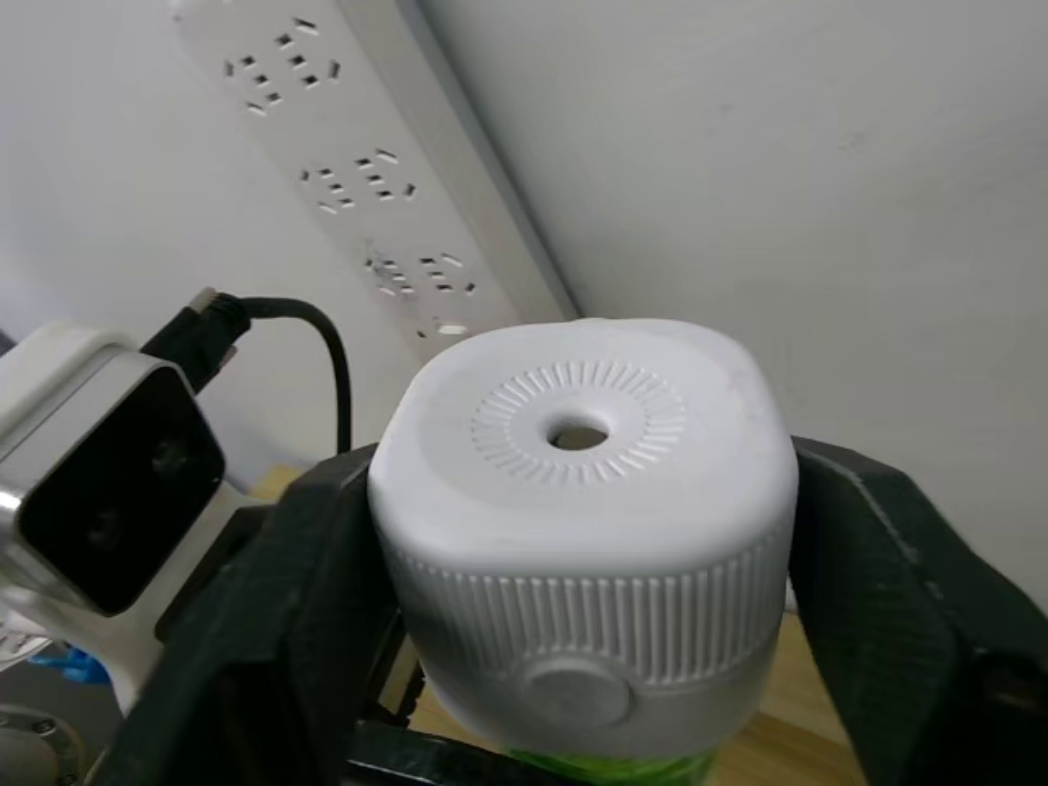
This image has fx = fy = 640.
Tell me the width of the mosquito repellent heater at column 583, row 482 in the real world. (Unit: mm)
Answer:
49 millimetres
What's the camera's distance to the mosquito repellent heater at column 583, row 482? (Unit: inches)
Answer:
Estimated at 3.1 inches.
